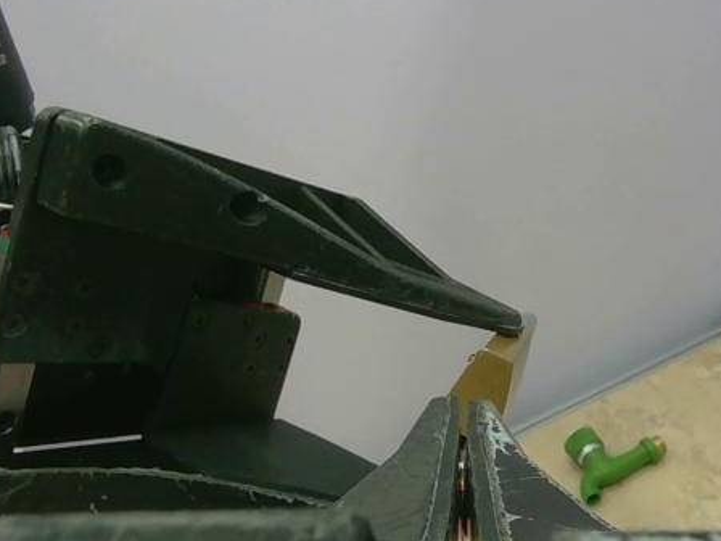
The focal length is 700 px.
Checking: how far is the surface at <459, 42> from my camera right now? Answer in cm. 72.1 cm
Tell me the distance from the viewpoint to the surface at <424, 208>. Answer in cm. 76.4 cm
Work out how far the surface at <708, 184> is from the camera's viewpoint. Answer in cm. 84.1 cm
